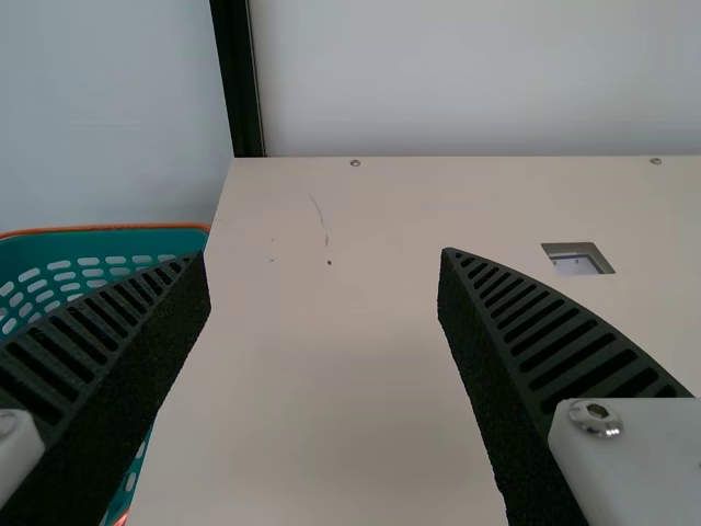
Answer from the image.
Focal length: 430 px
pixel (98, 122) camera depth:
60 cm.
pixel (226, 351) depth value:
35 cm.
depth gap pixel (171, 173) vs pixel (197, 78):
9 cm.
